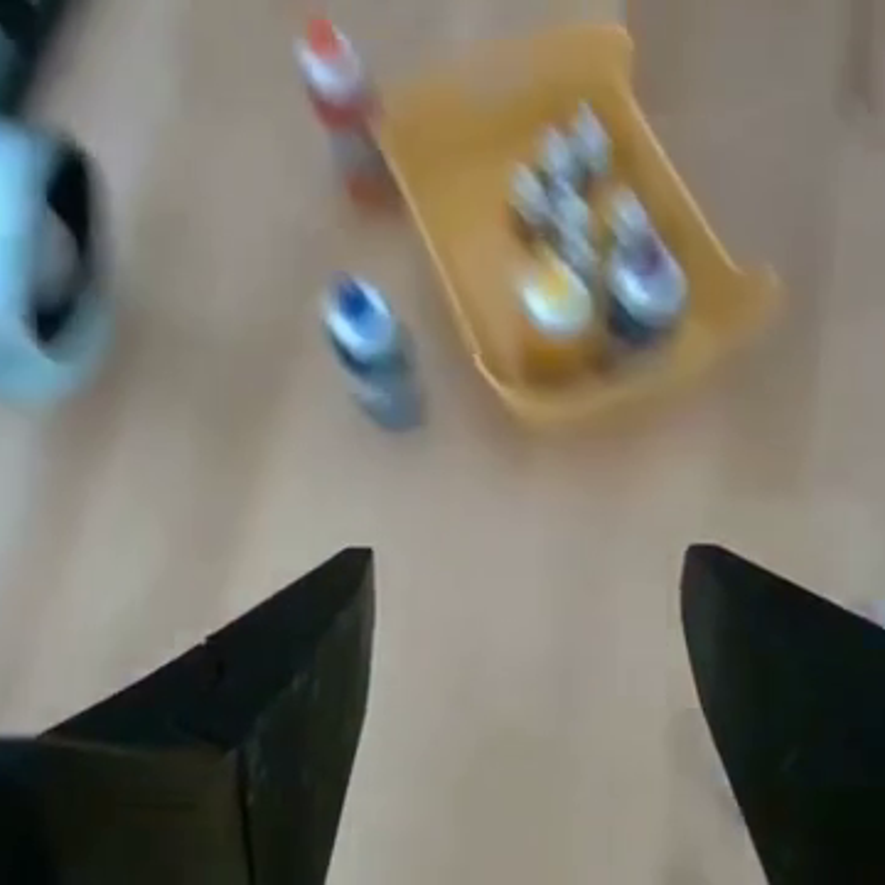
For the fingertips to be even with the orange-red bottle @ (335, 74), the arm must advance 13.8in.
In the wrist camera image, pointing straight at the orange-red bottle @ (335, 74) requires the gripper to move up.
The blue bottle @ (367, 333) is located 10.2in from the end effector's fingertips.
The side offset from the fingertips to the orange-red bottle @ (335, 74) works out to 2.5in to the left.
